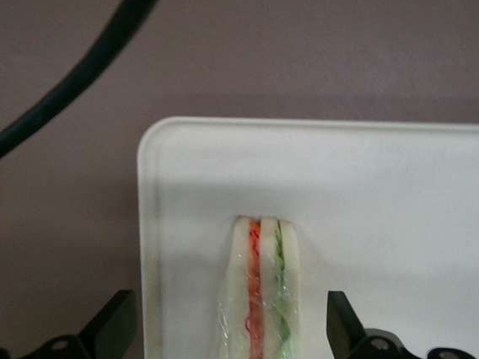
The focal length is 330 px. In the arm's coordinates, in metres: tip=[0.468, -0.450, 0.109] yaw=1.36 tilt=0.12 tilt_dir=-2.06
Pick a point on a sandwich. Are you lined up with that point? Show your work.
Sandwich: pixel (261, 308)
Going straight down, the gripper lands at: (254, 247)
Error right in the picture ≈ 0.008 m
Error up in the picture ≈ -0.035 m
Picture right, in the arm's axes = (cos(yaw), sin(yaw)) = (cos(1.36), sin(1.36)) = (0.209, 0.978)
Picture up, in the arm's axes = (-sin(yaw), cos(yaw)) = (-0.978, 0.209)
Move = error right × picture right + error up × picture up = 0.008 × (0.209, 0.978) + (-0.035) × (-0.978, 0.209) = (0.036, 0.001) m
Goal = tip + move = (0.468, -0.450) + (0.036, 0.001) = (0.504, -0.449) m
Length of the move = √(0.036² + 0.001²) = 0.036 m
Lined up (within 0.02 m)? 0.036 ≥ 0.02, so no
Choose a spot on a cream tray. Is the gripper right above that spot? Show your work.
Cream tray: pixel (408, 203)
Going straight down, the gripper lands at: (254, 247)
Error right in the picture ≈ 0.117 m
Error up in the picture ≈ 0.029 m
Picture right, in the arm's axes = (cos(yaw), sin(yaw)) = (cos(1.36), sin(1.36)) = (0.209, 0.978)
Picture up, in the arm's axes = (-sin(yaw), cos(yaw)) = (-0.978, 0.209)
Move = error right × picture right + error up × picture up = 0.117 × (0.209, 0.978) + 0.029 × (-0.978, 0.209) = (-0.004, 0.120) m
Goal = tip + move = (0.468, -0.450) + (-0.004, 0.120) = (0.464, -0.330) m
Length of the move = √((-0.004)² + 0.120²) = 0.120 m
Lined up (within 0.02 m)? 0.120 ≥ 0.02, so no
